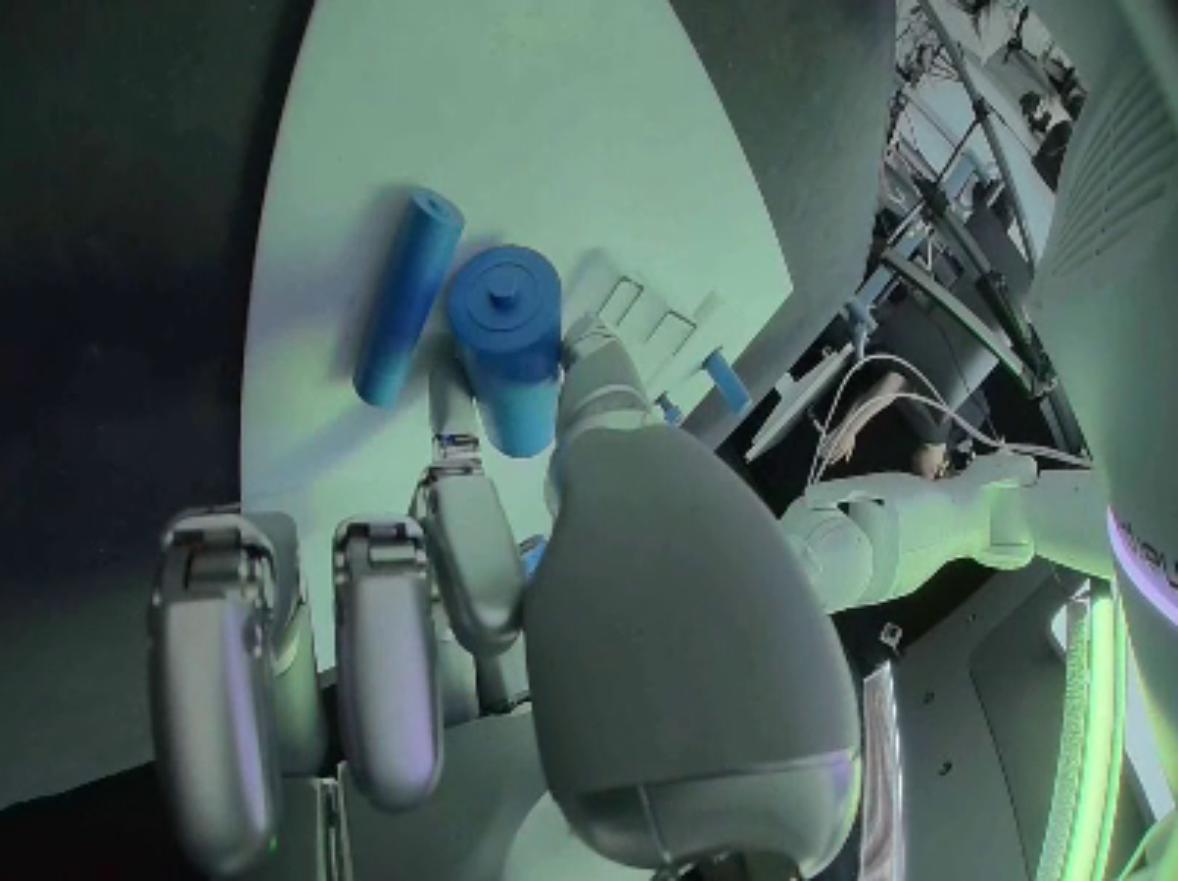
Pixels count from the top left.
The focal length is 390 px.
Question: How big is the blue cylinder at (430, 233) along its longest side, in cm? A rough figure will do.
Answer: roughly 5 cm

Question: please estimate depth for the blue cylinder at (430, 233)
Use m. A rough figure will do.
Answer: roughly 0.09 m

